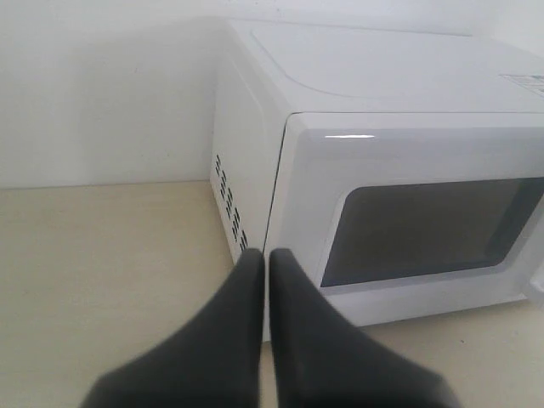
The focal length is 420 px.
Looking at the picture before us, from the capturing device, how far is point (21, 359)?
39.7 centimetres

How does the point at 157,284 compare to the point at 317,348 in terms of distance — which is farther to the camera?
the point at 157,284

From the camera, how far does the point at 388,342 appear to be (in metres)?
0.470

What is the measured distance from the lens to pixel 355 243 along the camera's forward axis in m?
0.380

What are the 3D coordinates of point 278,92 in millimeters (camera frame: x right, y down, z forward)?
(6, -78, 349)

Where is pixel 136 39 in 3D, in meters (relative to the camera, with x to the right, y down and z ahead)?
(-0.169, -0.184, 0.532)

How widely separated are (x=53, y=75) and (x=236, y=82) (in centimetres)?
24.5

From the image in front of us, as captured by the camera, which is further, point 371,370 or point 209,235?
point 209,235

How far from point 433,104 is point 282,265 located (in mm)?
309

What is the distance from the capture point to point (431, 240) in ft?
1.328

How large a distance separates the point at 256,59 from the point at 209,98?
0.207 meters

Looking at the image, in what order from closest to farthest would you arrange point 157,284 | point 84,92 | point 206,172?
point 157,284 → point 84,92 → point 206,172

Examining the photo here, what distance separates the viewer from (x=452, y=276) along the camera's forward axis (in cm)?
45.4

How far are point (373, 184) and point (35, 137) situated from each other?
0.470 metres

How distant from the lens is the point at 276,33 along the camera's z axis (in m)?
0.503

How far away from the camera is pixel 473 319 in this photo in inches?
20.30

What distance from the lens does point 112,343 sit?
0.424m

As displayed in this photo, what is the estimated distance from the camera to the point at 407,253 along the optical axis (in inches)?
16.09

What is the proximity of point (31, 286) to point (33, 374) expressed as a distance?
0.373 ft

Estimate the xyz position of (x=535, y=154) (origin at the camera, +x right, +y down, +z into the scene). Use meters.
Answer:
(0.225, -0.026, 0.358)

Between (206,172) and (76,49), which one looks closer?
(76,49)

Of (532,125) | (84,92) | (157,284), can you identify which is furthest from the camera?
(84,92)

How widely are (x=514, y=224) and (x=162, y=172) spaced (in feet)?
1.573
